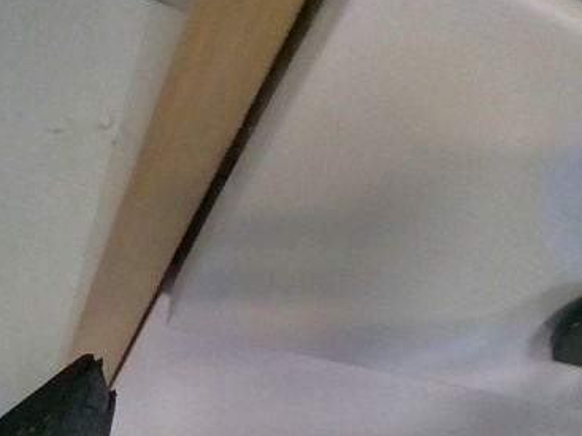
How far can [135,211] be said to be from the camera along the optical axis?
0.324 feet

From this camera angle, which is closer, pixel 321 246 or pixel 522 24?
pixel 522 24

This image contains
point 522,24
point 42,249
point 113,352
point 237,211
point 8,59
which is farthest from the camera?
point 8,59

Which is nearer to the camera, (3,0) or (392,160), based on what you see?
(392,160)

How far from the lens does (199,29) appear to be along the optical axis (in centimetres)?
7.6

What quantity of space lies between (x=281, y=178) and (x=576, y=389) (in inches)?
3.34

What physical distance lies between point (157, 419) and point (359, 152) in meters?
0.125

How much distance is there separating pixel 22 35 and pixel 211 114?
28.2cm

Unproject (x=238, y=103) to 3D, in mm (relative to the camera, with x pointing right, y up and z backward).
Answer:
(-7, 14, -81)

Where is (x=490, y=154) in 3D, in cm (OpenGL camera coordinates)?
(2.5, 0.8, -7.9)

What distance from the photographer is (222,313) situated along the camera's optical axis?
0.109 metres

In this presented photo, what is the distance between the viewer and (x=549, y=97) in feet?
0.240

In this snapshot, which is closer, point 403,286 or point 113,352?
point 403,286

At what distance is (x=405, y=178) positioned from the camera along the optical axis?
0.082 metres

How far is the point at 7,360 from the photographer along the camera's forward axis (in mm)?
221

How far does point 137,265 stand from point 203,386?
55 mm

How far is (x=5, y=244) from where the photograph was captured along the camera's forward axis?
0.817 ft

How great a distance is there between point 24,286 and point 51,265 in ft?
0.047

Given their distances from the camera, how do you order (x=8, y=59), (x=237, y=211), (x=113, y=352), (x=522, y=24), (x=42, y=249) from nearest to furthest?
(x=522, y=24), (x=237, y=211), (x=113, y=352), (x=42, y=249), (x=8, y=59)

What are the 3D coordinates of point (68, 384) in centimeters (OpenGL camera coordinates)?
(-3.1, -2.3, -8.8)

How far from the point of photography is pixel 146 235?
102mm

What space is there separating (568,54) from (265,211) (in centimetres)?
4.3

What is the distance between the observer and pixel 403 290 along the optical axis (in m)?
0.101
